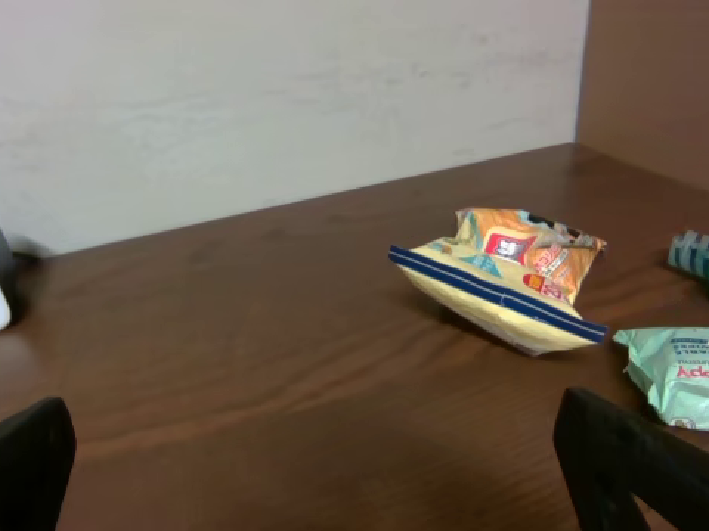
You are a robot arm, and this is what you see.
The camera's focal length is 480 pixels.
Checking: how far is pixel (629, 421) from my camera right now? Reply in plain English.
From where the picture was taken, pixel (629, 421) is about 8.1 centimeters away.
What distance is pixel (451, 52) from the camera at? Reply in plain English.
Seen from the camera, pixel (451, 52) lies at a depth of 61.1 centimeters.
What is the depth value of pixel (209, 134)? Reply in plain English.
Pixel (209, 134) has a depth from the camera of 55.6 centimeters.
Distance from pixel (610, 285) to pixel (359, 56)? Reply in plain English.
Going straight from pixel (359, 56) to pixel (610, 285) covers 37.0 centimeters.
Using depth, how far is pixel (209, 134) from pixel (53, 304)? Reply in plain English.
Pixel (209, 134) and pixel (53, 304) sit about 25.6 centimeters from each other.
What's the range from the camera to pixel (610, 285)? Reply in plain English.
The estimated depth of pixel (610, 285) from the camera is 42.4 centimeters.
